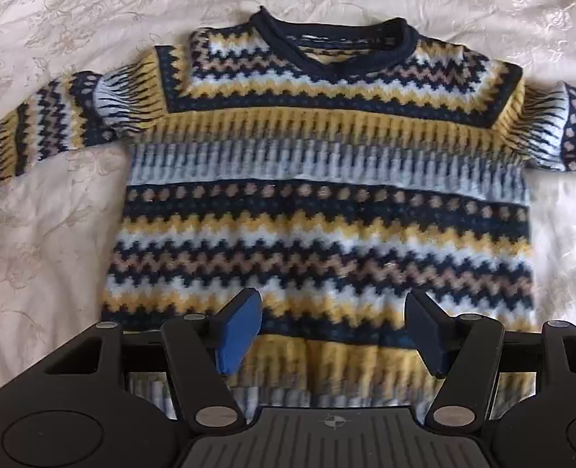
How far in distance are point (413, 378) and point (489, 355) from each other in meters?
0.25

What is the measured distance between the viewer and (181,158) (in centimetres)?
40.2

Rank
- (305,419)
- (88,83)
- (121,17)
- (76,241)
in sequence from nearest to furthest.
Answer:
(305,419) < (76,241) < (88,83) < (121,17)

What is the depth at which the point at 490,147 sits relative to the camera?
0.37 m

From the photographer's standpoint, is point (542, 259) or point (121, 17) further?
point (121, 17)

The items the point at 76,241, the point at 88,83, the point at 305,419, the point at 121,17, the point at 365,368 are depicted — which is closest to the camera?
the point at 305,419

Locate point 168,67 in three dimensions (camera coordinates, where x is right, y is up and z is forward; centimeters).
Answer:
(-15.1, 20.0, 44.8)

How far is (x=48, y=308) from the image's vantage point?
1.176ft

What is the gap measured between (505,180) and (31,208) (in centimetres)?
52.5

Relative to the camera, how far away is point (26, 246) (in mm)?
387

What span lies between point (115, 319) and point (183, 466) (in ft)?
1.06

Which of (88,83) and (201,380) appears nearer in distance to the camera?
(201,380)

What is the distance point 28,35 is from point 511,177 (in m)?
0.76

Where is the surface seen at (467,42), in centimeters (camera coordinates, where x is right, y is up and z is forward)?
(22.7, 24.6, 43.7)

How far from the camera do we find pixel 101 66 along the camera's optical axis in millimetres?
474

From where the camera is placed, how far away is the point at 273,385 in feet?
1.02

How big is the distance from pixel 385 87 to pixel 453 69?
0.305ft

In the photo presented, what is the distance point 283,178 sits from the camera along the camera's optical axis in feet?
1.27

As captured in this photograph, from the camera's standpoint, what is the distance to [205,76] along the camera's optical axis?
43.5 cm

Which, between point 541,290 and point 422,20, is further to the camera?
point 422,20

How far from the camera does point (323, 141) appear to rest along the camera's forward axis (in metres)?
0.40

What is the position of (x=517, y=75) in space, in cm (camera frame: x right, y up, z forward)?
(27.3, 18.9, 39.7)

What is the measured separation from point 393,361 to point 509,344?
0.24 m
